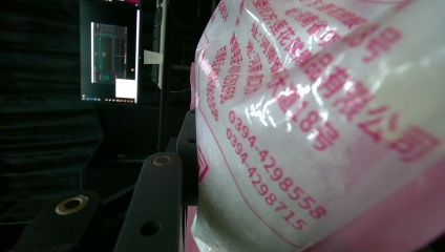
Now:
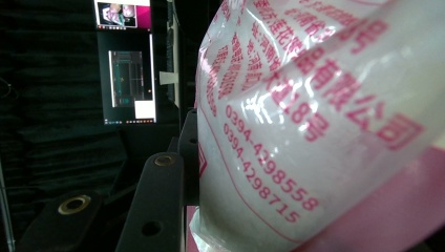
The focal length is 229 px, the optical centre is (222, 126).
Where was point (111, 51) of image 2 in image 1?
[94, 23]
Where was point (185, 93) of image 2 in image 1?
[168, 76]
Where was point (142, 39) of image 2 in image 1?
[128, 14]
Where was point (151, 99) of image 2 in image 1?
[134, 78]
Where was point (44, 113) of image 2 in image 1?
[14, 82]
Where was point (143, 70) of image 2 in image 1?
[127, 47]
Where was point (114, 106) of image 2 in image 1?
[93, 82]
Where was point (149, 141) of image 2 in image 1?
[128, 122]
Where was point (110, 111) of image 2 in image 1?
[89, 87]
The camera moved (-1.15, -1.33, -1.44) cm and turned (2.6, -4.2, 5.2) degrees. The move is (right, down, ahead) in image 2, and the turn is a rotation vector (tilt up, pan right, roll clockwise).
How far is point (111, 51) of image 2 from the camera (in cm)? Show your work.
Same point in image 1: (94, 23)
Lens distortion: small
Corrected for the turn = (94, 23) rotated by (-2.6, 4.2, -5.2) degrees = (109, 49)
Shift in x = 109 - 111 = -2 px, too small to triangulate
Estimated depth ≈ 193.5 cm
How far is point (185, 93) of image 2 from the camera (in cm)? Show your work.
Same point in image 1: (168, 76)
Lens distortion: small
Corrected for the turn = (168, 76) rotated by (-2.6, 4.2, -5.2) degrees = (182, 92)
Shift in x = 182 - 185 = -3 px, too small to triangulate
Estimated depth ≈ 136.5 cm
